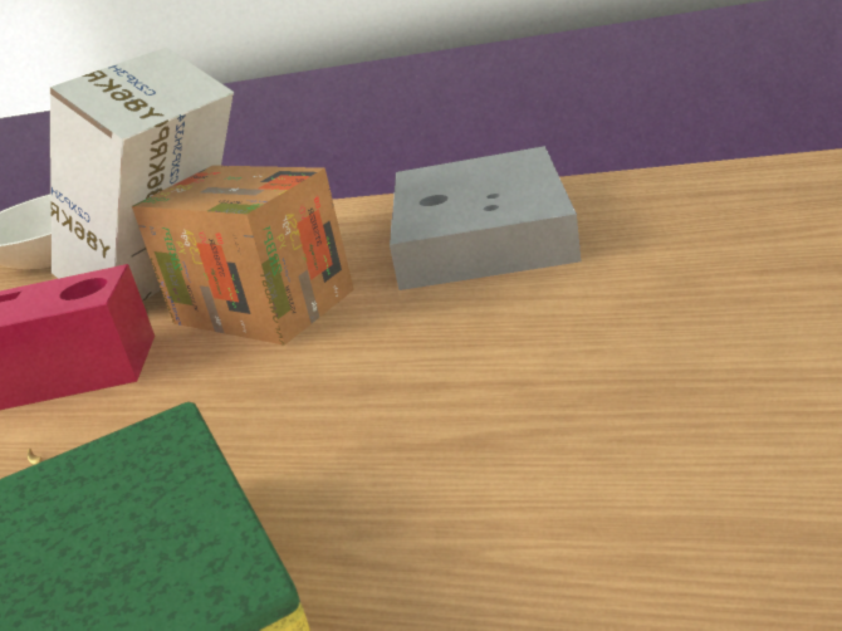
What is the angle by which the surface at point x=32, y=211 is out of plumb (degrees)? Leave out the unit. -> 26
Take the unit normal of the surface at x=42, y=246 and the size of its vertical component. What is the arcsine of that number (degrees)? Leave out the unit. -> 27
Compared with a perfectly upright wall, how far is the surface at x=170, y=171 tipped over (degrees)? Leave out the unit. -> 32
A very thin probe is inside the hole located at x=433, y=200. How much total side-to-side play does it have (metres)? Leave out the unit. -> 0.015
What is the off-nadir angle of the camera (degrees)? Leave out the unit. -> 62
